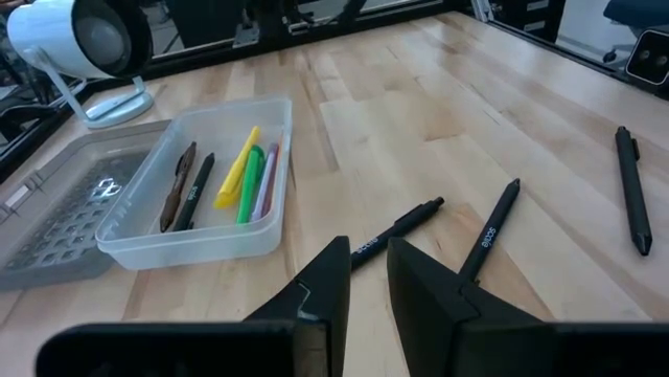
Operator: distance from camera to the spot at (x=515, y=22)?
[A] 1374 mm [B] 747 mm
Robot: B
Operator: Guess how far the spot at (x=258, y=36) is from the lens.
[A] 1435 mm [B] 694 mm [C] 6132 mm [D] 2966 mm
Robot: B
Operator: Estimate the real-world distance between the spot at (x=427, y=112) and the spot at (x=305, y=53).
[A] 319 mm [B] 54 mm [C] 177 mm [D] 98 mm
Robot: A
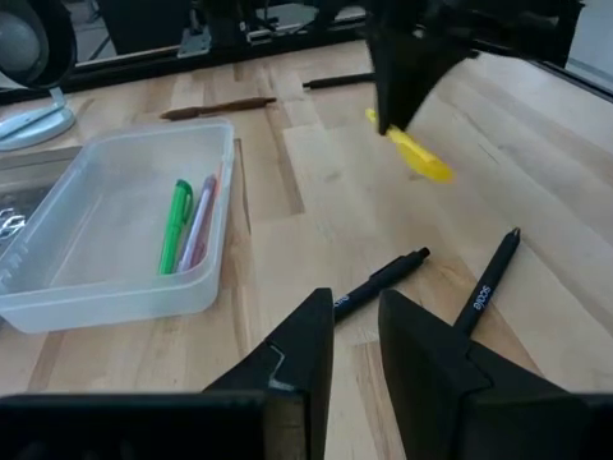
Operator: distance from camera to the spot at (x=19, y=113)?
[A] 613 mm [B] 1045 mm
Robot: A
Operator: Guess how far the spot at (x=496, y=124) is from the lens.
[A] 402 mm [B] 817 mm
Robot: A
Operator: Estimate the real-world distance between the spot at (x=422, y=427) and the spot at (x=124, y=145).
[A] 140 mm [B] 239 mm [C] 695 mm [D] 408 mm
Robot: D
